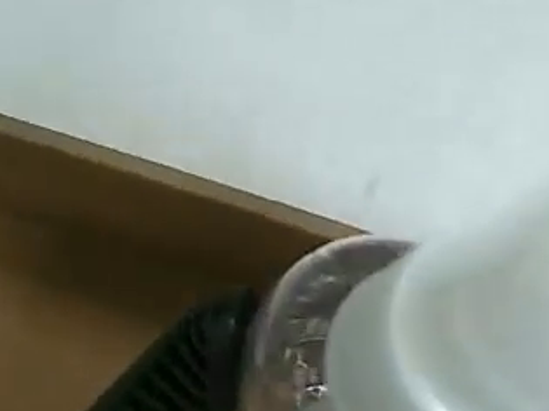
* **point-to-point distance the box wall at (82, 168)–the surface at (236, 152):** 2.2 in
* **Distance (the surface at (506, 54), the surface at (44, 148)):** 5.3 in
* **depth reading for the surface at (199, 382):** 4.5 in
